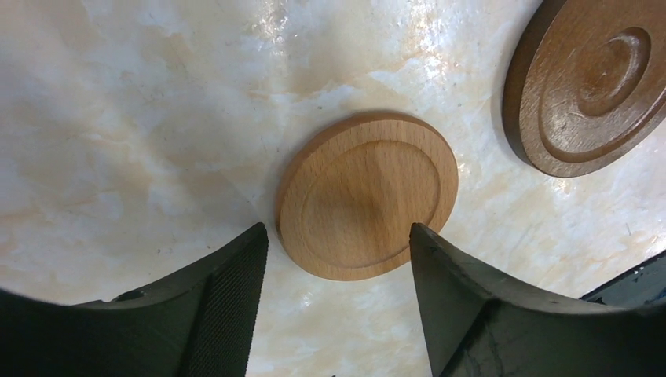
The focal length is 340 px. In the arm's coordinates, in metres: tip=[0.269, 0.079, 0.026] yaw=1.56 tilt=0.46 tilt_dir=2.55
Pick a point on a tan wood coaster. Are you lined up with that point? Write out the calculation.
Tan wood coaster: at (368, 182)
Spot straight below the gripper: (334, 223)
Gap right in the image ≈ 0.017 m
Gap up in the image ≈ 0.019 m
Image right, in the arm's axes = (cos(yaw), sin(yaw)) = (cos(1.56), sin(1.56)) = (0.011, 1.000)
Image up, in the arm's axes = (-sin(yaw), cos(yaw)) = (-1.000, 0.011)
Move = gap right * image right + gap up * image up = 0.017 * (0.011, 1.000) + 0.019 * (-1.000, 0.011) = (-0.019, 0.017) m
Goal = tip + move = (0.269, 0.079) + (-0.019, 0.017) = (0.250, 0.096) m
Distance to move = sqrt((-0.019)^2 + 0.017^2) = 0.025 m
Lined up (within 0.02 m)? 0.025 >= 0.02, so no
